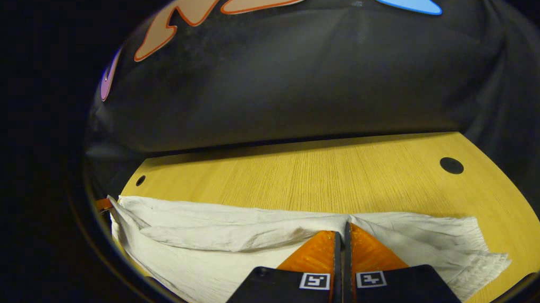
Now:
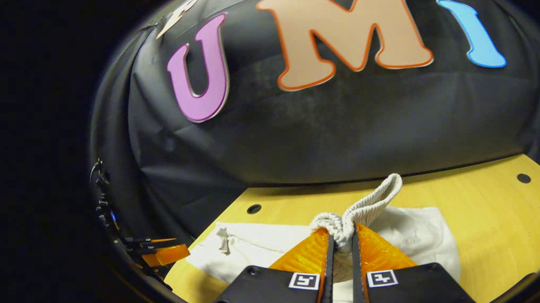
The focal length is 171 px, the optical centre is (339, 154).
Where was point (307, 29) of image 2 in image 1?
out of view
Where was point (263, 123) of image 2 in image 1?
[130, 91]
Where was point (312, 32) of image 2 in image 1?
out of view
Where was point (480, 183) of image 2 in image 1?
[378, 164]
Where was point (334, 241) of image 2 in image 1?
on the gripper
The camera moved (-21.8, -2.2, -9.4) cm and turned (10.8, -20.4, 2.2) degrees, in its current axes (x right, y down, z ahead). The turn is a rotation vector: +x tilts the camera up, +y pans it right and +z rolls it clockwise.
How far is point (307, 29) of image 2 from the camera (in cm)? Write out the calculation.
Same point in image 1: out of view, so can't triangulate
Estimated depth ≈ 23.8 cm
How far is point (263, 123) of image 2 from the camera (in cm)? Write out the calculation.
Same point in image 1: (130, 91)
Lens distortion: too large to triangulate
Estimated depth ≈ 35.4 cm
